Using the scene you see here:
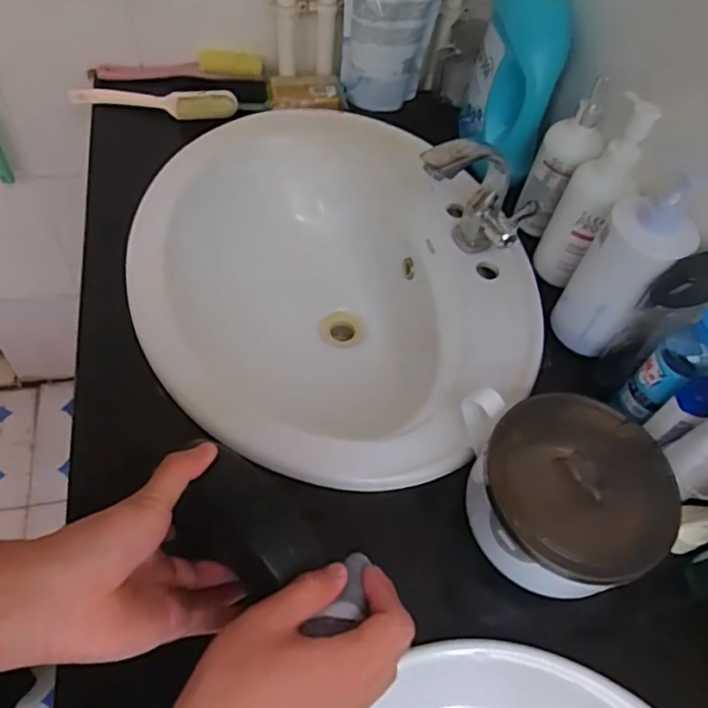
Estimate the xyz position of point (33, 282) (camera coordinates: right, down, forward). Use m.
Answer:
(-0.658, -0.146, 1.270)

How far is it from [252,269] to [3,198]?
68.8cm

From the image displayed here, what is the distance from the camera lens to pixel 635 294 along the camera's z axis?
0.589 meters

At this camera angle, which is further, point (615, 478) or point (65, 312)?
point (65, 312)

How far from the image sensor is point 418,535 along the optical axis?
1.795 ft

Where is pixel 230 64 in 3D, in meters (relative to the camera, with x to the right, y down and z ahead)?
(-0.175, -0.410, 0.876)

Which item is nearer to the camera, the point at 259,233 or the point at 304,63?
the point at 259,233

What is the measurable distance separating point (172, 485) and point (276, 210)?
0.489 m

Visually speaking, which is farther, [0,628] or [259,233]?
[259,233]

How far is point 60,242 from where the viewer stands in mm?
1226

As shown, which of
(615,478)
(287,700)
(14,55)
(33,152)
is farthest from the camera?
(33,152)

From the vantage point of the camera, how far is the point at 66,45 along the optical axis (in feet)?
2.827

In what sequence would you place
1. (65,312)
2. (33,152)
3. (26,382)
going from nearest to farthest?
(33,152), (65,312), (26,382)

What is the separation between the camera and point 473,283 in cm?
72.2

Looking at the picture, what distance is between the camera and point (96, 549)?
1.043ft

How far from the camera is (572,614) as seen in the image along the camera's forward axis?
2.024 ft

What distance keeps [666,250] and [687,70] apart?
1.831 feet

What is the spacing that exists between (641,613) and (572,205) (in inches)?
16.22

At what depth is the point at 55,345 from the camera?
1374mm

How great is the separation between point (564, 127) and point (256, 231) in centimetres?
37.5

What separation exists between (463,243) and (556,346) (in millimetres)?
163

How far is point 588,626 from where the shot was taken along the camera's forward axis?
607mm

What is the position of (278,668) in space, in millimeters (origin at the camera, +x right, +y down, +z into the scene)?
(-36, 150, 295)
